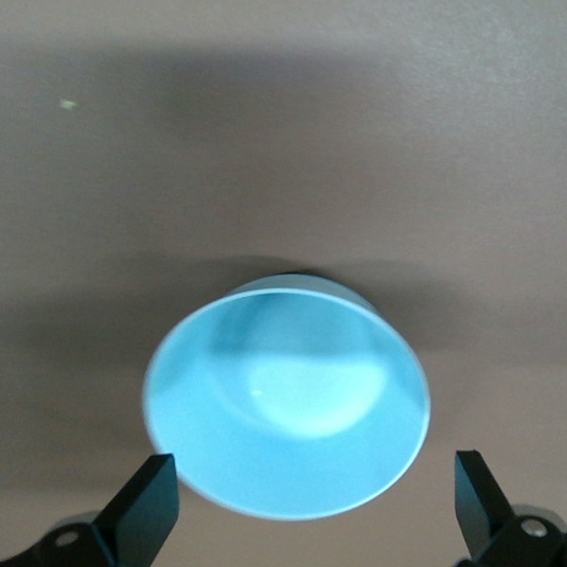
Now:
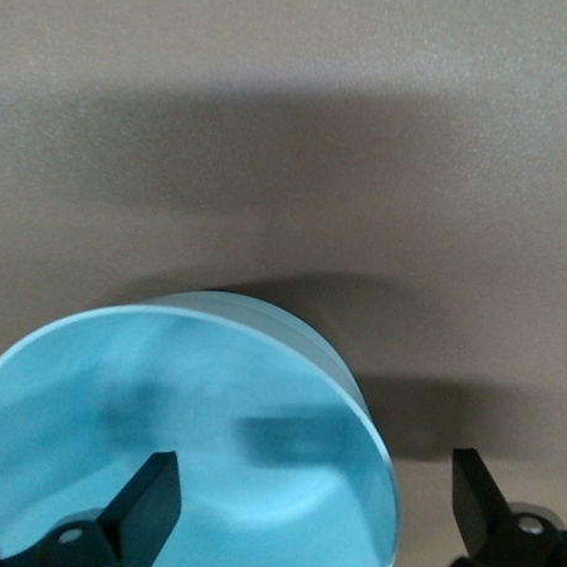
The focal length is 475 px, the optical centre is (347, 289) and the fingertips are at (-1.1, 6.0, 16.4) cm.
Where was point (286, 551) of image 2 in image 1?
[349, 445]
